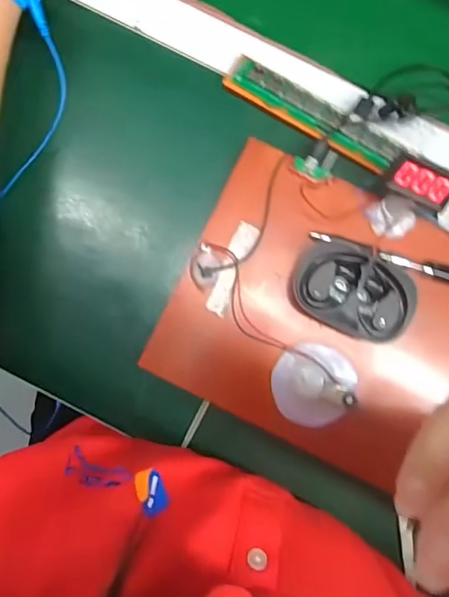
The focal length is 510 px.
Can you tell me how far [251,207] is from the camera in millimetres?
395

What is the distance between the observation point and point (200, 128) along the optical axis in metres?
0.544

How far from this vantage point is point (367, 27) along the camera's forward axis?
2.896 feet

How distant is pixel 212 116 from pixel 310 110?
171 mm

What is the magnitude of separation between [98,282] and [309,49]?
2.488ft

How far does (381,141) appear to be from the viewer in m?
0.390

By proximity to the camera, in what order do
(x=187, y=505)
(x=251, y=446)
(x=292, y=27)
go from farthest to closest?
1. (x=292, y=27)
2. (x=251, y=446)
3. (x=187, y=505)

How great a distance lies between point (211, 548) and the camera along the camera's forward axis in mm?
291

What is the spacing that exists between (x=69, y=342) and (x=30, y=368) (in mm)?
37

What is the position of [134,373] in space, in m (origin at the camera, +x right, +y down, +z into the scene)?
(-0.071, 0.059, 0.405)

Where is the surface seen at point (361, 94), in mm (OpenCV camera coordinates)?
(109, -163, 396)

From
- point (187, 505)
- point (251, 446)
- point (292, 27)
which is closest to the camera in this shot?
point (187, 505)

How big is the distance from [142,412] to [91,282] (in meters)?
0.114

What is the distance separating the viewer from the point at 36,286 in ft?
1.368

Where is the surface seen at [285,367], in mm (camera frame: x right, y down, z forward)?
(47, 52, 389)

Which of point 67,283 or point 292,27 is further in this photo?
point 292,27

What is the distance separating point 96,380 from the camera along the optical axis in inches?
16.23

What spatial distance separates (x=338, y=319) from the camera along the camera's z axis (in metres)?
0.367

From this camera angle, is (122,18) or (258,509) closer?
(258,509)

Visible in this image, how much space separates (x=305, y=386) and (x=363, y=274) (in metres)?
0.093

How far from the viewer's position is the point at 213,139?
1.804 ft

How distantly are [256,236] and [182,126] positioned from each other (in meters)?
0.214

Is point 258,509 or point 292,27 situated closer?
point 258,509
